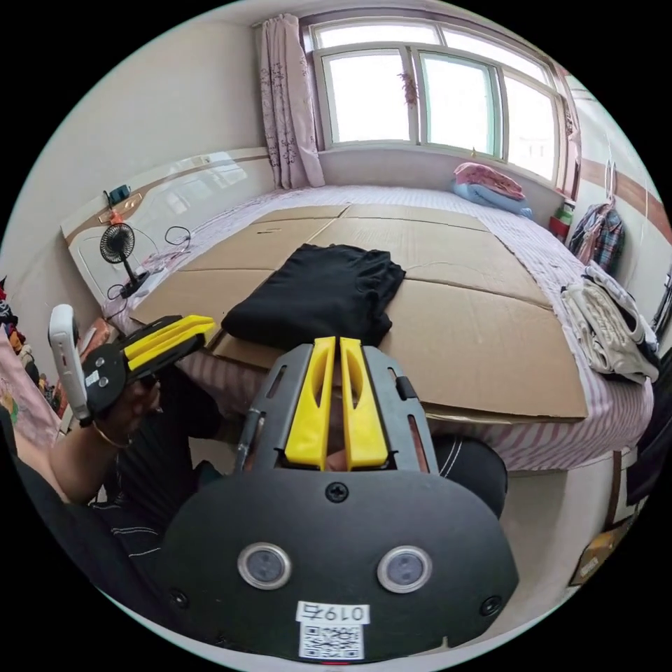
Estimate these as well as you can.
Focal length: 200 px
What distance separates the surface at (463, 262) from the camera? 44.3 centimetres
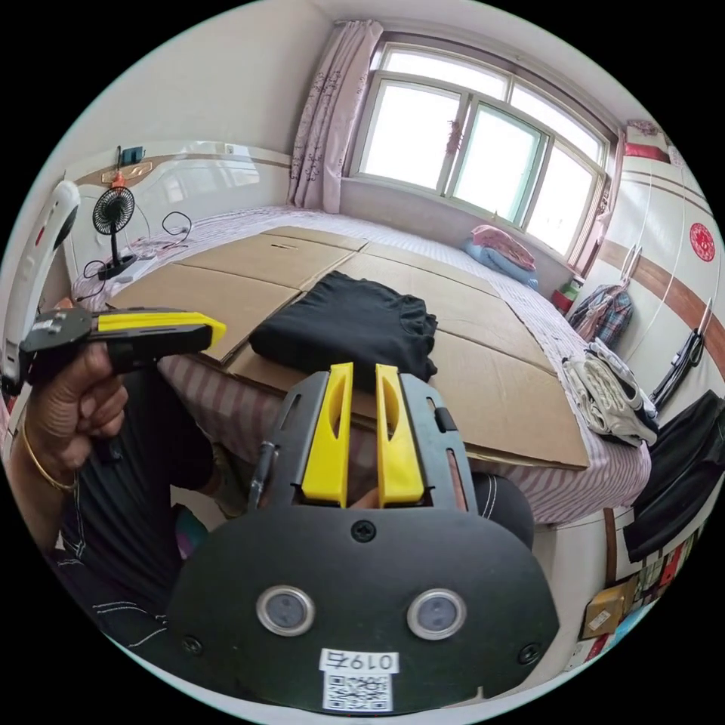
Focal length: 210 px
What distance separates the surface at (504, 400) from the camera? 33.8 centimetres
